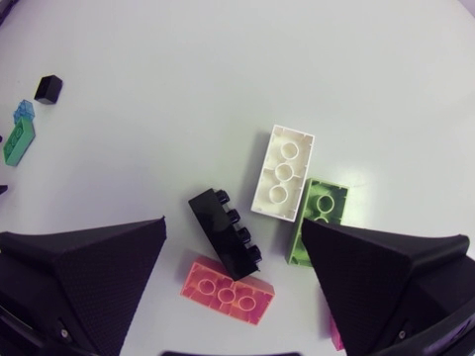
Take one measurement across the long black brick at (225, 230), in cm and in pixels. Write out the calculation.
Real size ≈ 6.2 cm
Endpoints: (203, 191), (250, 273)
Apparent size = sqrt((250 - 203)^2 + (273 - 191)^2) = 95 px
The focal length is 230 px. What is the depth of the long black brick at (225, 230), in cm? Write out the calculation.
Distance from the camera = focal length * real size / apparent size = 230 * 6.2 / 95 = 15.0 cm
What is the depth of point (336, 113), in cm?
17.8
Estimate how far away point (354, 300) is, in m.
0.062
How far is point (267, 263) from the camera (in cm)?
16.5
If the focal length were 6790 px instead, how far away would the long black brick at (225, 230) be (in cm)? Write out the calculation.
Distance from the camera = focal length * real size / apparent size = 6790 * 6.2 / 95 = 443.1 cm
